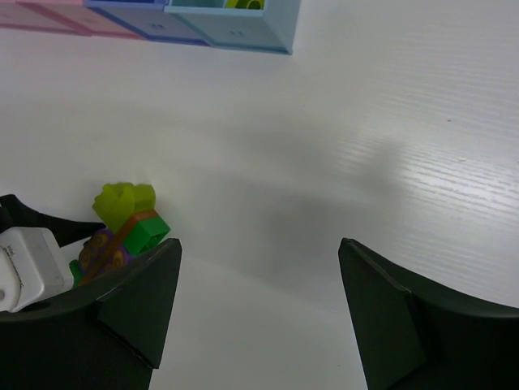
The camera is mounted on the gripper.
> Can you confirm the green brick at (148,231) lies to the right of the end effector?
no
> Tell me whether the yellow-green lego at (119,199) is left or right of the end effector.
left
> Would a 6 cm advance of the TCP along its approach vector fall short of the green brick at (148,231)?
yes
